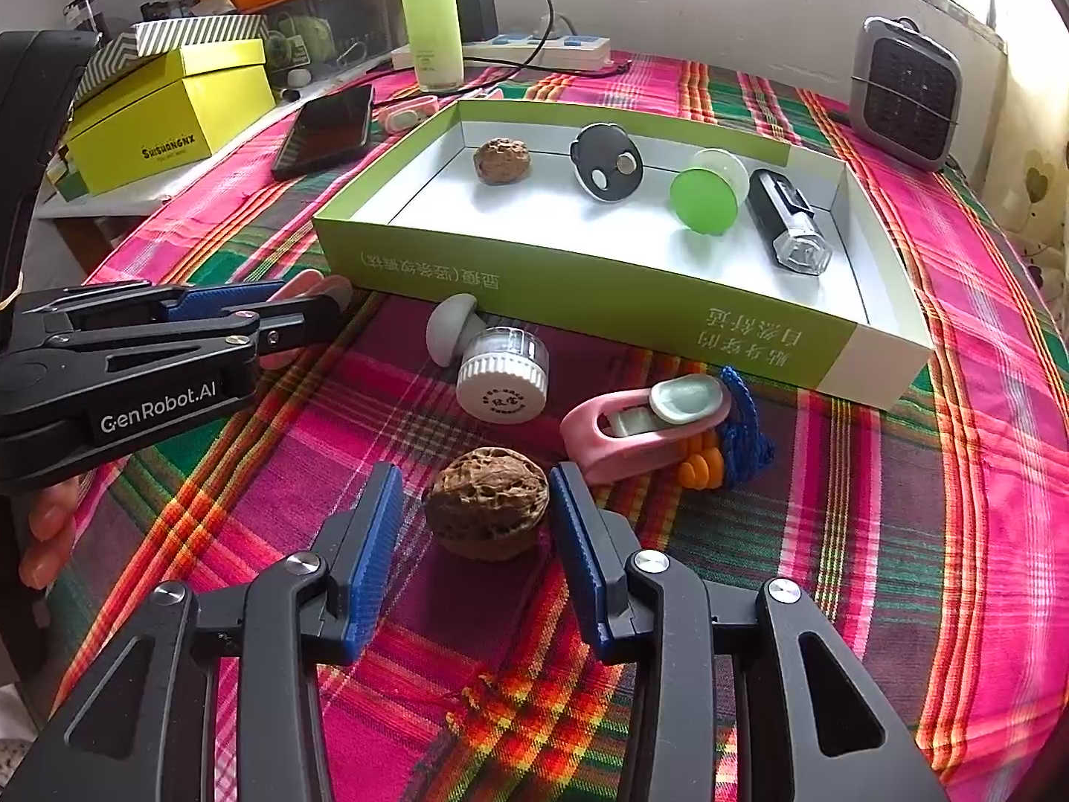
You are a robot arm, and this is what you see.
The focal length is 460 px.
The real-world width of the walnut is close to 1 inch.
